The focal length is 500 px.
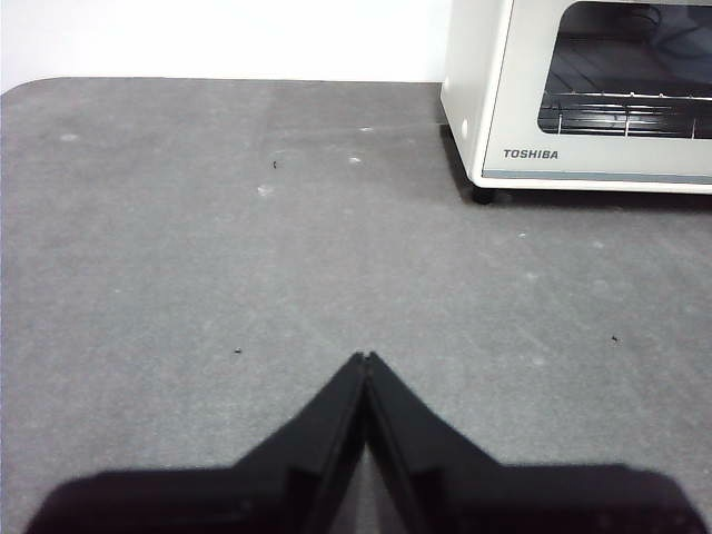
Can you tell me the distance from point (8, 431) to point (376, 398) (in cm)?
21.7

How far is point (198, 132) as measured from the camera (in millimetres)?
520

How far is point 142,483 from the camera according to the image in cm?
5.6

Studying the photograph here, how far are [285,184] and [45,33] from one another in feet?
1.439

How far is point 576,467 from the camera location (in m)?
0.057

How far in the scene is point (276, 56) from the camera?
65.5 cm

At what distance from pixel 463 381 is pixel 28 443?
0.680ft

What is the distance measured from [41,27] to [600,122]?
2.141ft

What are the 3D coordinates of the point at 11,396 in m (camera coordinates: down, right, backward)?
(0.063, -0.173, -0.248)

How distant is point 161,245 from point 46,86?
0.426 m

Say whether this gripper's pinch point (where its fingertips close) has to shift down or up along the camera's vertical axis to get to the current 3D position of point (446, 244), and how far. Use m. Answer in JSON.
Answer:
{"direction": "up", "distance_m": 0.047}

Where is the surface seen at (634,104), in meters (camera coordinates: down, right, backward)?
(-0.115, 0.190, -0.357)

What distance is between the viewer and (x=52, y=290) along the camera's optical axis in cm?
31.4

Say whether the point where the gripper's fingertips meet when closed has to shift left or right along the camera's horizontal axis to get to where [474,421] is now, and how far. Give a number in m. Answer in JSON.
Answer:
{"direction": "right", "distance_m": 0.052}

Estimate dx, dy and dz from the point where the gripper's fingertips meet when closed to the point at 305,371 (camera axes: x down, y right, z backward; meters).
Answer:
(0.025, -0.032, -0.144)

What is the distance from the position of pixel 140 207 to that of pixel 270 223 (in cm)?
10.5

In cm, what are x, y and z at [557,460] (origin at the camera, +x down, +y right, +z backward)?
(8.7, 8.7, -22.9)

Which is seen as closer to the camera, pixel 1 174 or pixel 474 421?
pixel 474 421

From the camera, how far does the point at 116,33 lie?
63.1 centimetres

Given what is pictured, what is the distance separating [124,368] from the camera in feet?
0.870

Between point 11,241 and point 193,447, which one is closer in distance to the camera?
point 193,447

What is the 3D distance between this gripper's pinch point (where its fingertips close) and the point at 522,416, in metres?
0.152

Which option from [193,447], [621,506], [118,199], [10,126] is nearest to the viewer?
[621,506]

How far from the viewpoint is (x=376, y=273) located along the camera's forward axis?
338 millimetres

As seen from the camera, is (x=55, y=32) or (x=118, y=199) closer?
(x=118, y=199)

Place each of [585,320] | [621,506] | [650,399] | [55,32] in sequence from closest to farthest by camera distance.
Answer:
1. [621,506]
2. [650,399]
3. [585,320]
4. [55,32]

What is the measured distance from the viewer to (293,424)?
0.092 meters
